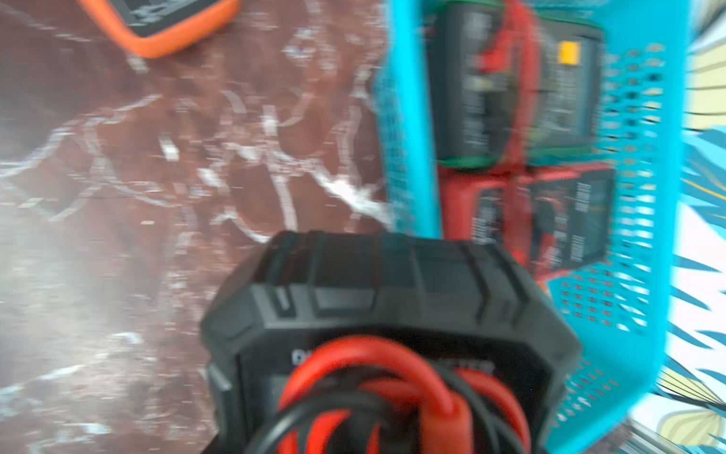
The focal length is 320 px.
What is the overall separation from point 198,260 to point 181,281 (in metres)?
0.02

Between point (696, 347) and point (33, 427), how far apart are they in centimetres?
68.9

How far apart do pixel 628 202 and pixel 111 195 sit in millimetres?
420

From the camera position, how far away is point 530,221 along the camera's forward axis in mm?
226

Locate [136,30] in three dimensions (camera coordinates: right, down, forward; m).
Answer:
(-0.120, -0.097, 0.177)

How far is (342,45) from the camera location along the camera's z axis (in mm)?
250

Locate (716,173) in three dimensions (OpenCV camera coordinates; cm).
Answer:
(36.6, -5.1, 32.4)

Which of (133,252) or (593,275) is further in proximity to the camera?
(593,275)

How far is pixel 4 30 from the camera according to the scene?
180 millimetres

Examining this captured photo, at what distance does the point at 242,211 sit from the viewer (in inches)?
9.39

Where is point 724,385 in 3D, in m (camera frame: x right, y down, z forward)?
(0.474, 0.194, 0.402)

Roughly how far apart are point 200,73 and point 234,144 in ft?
0.15

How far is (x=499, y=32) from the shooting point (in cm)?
17.0

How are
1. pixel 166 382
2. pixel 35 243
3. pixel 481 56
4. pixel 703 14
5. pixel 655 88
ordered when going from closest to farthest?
pixel 481 56
pixel 35 243
pixel 166 382
pixel 655 88
pixel 703 14

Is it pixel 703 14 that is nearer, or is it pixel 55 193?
pixel 55 193

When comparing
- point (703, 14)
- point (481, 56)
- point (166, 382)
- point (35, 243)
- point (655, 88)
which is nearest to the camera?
point (481, 56)

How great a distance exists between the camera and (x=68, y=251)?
0.665 ft

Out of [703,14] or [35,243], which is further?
[703,14]

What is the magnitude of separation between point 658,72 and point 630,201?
10.2cm

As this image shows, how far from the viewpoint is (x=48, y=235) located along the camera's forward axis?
0.650 feet

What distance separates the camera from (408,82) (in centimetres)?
16.1

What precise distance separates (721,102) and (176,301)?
1.657 ft

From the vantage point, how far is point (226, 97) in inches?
8.85
